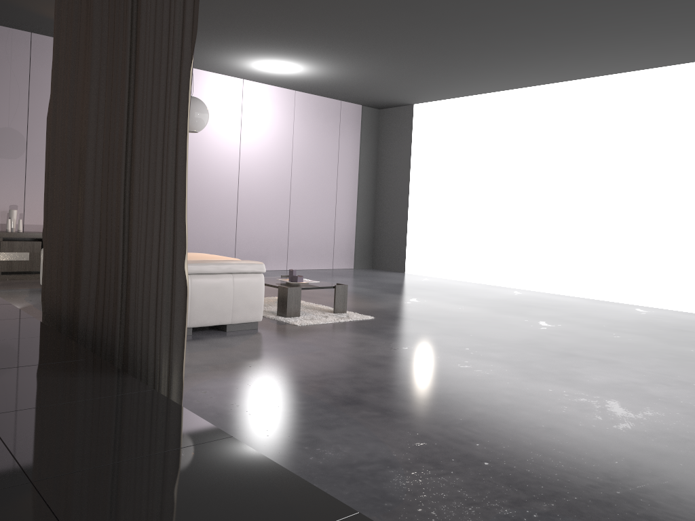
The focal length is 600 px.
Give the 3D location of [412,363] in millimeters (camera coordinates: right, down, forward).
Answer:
(418, 854, 3873)

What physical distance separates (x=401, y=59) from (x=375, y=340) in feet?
14.5

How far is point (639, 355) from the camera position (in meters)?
4.48

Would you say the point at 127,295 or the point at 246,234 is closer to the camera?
the point at 127,295

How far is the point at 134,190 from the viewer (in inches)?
101

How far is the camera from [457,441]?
251 cm

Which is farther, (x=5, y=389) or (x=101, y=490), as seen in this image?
(x=5, y=389)

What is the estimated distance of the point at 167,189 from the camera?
2.31 metres

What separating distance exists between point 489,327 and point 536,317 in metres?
0.97

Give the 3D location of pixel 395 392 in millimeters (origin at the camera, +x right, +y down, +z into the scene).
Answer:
(254, 859, 3193)

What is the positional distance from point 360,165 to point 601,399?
8.16m

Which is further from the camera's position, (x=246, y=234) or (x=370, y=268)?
(x=370, y=268)

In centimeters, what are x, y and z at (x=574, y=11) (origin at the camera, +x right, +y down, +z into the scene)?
(217, -210, 576)

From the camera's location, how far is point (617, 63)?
24.4ft

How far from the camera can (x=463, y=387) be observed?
3368 mm

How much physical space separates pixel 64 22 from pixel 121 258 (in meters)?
1.63

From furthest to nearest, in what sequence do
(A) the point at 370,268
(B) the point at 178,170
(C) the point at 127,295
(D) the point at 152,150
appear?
(A) the point at 370,268, (C) the point at 127,295, (D) the point at 152,150, (B) the point at 178,170

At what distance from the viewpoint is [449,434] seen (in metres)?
2.59

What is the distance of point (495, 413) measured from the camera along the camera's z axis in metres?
2.92

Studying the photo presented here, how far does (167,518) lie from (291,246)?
8.94 metres

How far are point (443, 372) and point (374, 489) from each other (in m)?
1.71

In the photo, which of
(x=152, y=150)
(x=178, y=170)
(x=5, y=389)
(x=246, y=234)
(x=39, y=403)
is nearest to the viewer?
(x=39, y=403)

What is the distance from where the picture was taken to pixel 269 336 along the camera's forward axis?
449cm
